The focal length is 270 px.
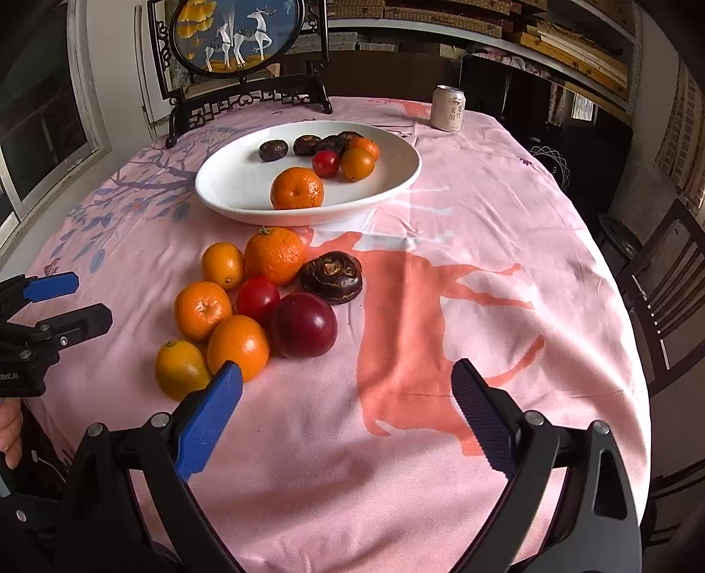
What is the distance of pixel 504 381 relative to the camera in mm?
144

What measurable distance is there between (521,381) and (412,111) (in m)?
0.602

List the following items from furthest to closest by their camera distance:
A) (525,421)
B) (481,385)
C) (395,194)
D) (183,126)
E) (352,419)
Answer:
1. (183,126)
2. (395,194)
3. (352,419)
4. (481,385)
5. (525,421)

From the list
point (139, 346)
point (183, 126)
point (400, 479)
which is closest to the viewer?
point (400, 479)

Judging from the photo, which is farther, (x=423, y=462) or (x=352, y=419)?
(x=352, y=419)

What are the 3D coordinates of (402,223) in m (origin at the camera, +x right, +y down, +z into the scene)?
(0.049, -0.059, 0.241)

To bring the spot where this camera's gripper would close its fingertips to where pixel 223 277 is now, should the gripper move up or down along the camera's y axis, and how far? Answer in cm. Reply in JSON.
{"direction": "up", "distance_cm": 4.4}

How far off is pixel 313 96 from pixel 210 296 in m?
0.593

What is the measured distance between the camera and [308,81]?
19.37 inches

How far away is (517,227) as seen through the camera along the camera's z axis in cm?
23.6

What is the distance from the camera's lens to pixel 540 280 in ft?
0.633

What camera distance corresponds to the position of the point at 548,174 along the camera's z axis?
0.324 m

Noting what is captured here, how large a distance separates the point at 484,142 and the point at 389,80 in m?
0.838

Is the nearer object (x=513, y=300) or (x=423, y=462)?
(x=423, y=462)

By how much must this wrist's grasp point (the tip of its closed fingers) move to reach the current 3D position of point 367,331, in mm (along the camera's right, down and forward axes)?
(11, -9, 43)

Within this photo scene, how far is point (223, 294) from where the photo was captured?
0.530 ft

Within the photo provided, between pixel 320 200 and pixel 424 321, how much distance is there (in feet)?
0.459

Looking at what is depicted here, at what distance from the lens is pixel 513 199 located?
0.271 meters

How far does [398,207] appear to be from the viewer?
0.257 m

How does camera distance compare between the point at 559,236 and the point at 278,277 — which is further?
the point at 559,236

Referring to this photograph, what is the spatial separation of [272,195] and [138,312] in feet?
0.521

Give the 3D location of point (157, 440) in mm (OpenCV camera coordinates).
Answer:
(-54, 43, 53)

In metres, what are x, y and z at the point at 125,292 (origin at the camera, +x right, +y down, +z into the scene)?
(-0.211, 0.005, 0.192)

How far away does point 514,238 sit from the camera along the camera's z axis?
22.6 cm

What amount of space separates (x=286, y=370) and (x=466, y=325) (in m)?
0.120

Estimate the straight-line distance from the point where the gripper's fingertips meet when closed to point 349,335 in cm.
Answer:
4.2

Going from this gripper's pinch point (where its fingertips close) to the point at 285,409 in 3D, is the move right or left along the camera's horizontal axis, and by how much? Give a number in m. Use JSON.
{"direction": "left", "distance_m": 0.037}
